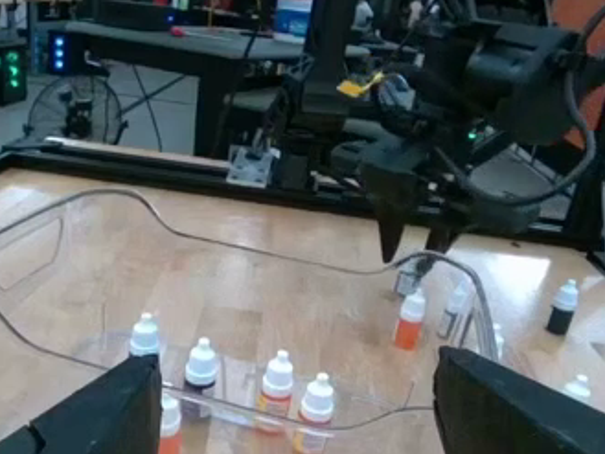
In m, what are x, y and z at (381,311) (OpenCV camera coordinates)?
(0.067, 0.074, 0.527)

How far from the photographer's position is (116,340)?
1.371 ft

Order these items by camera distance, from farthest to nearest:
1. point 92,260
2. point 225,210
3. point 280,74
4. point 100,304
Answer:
point 280,74 → point 225,210 → point 92,260 → point 100,304

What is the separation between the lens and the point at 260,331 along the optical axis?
464 millimetres

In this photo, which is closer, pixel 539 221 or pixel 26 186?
pixel 26 186

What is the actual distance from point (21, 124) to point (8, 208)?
347.1 centimetres

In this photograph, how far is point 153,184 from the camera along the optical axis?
2.440 ft

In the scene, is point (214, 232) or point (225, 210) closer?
point (214, 232)

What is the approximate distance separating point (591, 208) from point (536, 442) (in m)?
0.741

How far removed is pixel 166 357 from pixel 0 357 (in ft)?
0.436

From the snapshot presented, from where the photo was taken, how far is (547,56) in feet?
1.363

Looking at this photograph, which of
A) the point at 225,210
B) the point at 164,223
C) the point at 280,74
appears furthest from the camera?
the point at 280,74

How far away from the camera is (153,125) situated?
3318mm

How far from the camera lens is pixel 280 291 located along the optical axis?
0.534 metres

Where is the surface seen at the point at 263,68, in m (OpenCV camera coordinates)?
(-0.076, -0.295, 1.133)

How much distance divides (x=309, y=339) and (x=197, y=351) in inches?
5.52

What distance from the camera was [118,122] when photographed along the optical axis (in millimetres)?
3469

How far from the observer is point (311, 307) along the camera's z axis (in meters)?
0.514

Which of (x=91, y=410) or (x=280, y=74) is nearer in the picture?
(x=91, y=410)

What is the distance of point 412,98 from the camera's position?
1.629 ft

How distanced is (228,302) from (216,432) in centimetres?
22.7

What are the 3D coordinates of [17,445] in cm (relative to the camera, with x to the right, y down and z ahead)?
(-3.3, 2.6, 6.5)

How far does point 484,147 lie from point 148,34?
94.7cm
